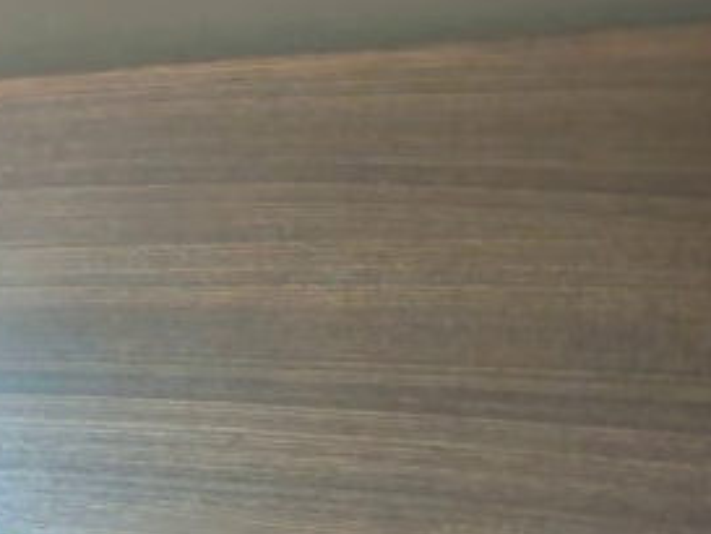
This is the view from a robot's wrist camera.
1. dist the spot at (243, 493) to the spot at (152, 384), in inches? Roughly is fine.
approx 3 in
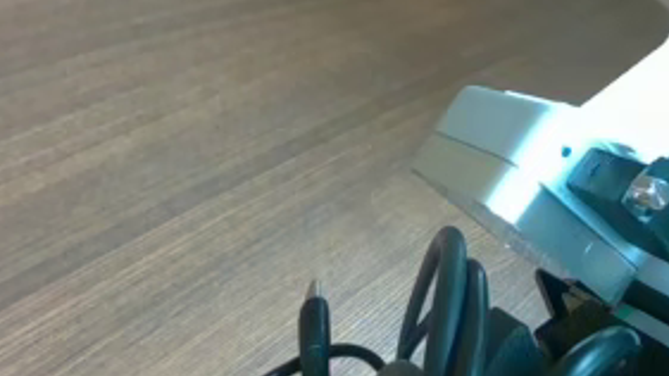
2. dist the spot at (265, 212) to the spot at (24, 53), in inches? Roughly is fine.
approx 7 in
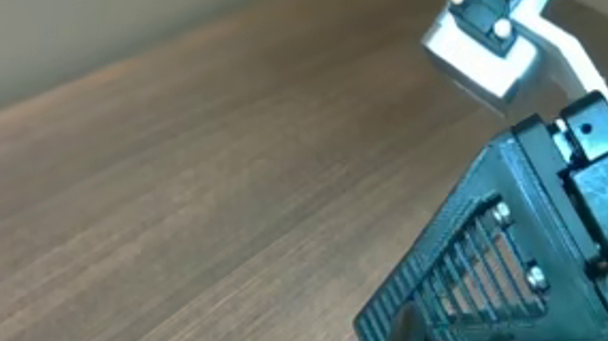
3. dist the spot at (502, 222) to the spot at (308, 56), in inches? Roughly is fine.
approx 20 in
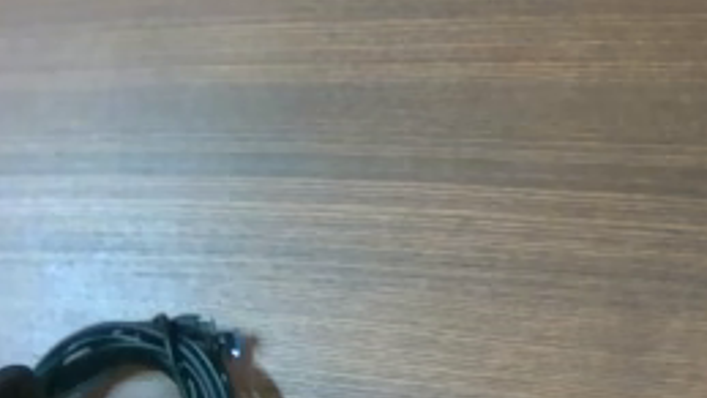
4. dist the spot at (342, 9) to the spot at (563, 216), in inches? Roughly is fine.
approx 7 in
